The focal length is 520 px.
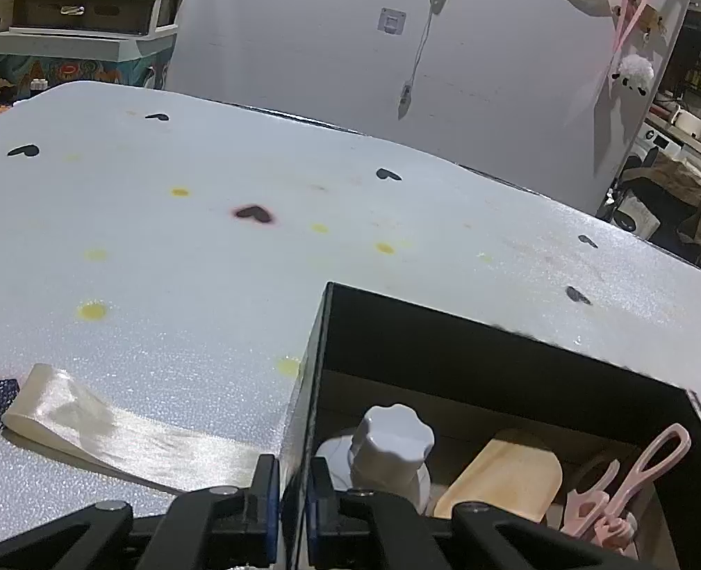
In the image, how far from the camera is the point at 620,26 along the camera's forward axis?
99.9cm

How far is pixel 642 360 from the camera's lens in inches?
15.30

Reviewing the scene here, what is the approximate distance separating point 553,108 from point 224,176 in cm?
99.7

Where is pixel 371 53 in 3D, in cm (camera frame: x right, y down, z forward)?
(5.8, -53.3, 110.8)

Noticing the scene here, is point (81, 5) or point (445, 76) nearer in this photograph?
point (81, 5)

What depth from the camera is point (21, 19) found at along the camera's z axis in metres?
0.819

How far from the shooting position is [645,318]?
462 millimetres

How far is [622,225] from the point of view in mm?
1198

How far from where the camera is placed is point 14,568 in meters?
0.060

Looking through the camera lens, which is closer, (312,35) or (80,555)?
(80,555)

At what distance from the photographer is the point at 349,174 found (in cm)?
50.5

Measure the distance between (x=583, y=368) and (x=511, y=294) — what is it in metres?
0.184

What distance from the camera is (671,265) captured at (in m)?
0.647

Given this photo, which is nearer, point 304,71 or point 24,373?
point 24,373

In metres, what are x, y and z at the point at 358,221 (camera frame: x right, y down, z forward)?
(0.007, -0.052, 0.424)

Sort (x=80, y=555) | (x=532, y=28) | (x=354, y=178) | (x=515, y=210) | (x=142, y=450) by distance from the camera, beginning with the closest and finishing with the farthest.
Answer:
(x=80, y=555), (x=142, y=450), (x=354, y=178), (x=515, y=210), (x=532, y=28)

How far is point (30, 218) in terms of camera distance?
29.9cm

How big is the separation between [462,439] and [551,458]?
45 mm

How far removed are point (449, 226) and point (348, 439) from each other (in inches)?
12.18

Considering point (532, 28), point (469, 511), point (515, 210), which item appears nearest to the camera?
point (469, 511)

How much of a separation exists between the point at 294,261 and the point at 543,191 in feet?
3.527

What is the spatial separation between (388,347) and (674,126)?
9.878ft

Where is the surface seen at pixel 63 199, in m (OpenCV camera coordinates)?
(-0.203, -0.066, 0.328)
